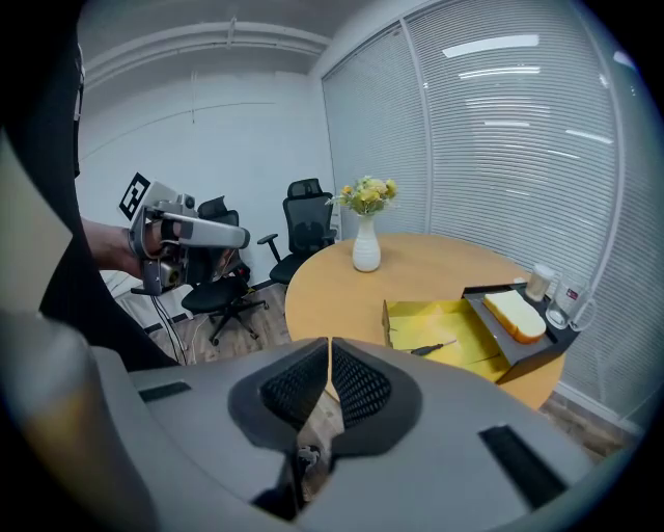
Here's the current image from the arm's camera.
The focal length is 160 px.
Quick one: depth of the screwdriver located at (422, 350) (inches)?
9.8
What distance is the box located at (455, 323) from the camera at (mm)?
295
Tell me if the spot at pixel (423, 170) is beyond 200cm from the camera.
Nope
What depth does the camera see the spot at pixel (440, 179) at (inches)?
31.8
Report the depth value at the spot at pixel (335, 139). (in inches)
56.5
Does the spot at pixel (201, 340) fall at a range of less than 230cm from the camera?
Yep
